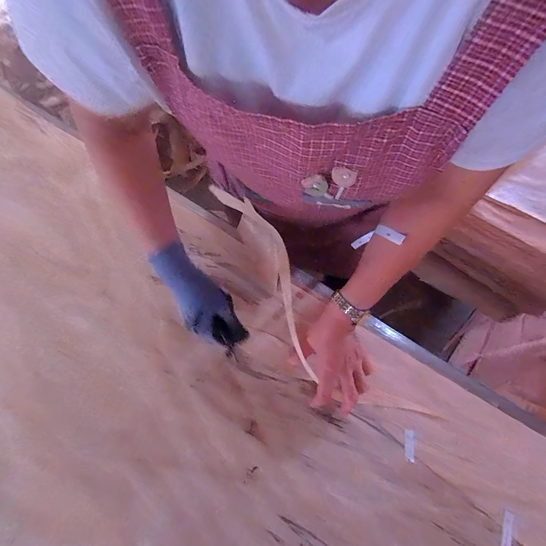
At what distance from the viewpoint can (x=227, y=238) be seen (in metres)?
0.533

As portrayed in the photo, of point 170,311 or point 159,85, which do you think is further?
point 170,311

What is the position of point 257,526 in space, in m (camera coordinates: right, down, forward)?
(-0.022, 0.374, 0.411)

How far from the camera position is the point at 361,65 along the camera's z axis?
0.578 feet

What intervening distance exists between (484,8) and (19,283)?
28.01 inches

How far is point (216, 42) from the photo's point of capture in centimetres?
18.8

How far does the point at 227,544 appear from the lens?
0.406 meters

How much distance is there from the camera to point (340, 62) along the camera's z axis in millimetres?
179

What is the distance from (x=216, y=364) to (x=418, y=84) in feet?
1.428

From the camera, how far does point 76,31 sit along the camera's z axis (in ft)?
0.671

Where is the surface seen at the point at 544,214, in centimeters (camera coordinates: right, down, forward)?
(78.1, -17.0, 80.8)

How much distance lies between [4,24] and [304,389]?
9.223 feet

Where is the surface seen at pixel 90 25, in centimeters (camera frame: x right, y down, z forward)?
(-12.9, -17.4, 19.6)

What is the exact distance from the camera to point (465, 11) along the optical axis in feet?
0.467

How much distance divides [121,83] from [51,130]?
61.5 centimetres

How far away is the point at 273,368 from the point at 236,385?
6.6 cm

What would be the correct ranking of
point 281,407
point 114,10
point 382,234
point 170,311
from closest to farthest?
point 114,10, point 382,234, point 281,407, point 170,311

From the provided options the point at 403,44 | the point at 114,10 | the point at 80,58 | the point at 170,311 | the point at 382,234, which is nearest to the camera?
the point at 403,44

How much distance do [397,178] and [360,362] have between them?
282 mm

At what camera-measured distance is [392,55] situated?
166 mm

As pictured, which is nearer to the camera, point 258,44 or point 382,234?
point 258,44

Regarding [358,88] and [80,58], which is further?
[80,58]

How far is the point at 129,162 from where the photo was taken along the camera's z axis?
38.2cm
